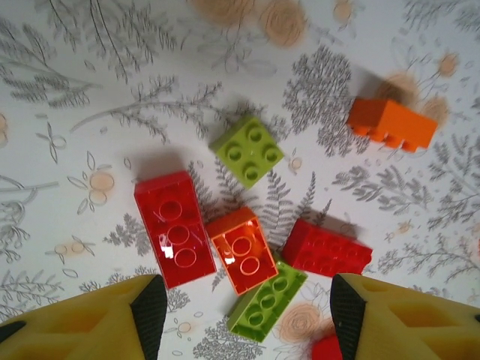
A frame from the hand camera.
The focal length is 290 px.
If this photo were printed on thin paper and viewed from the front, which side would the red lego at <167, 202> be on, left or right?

left

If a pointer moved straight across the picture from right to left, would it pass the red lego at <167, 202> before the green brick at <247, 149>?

no

